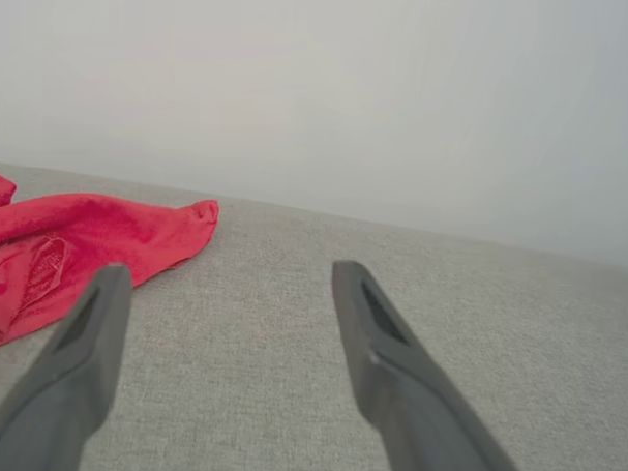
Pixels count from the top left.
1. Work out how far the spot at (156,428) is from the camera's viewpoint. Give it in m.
0.239 metres.
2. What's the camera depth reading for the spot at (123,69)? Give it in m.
0.503 metres.
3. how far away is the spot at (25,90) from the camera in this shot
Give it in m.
0.505 metres.
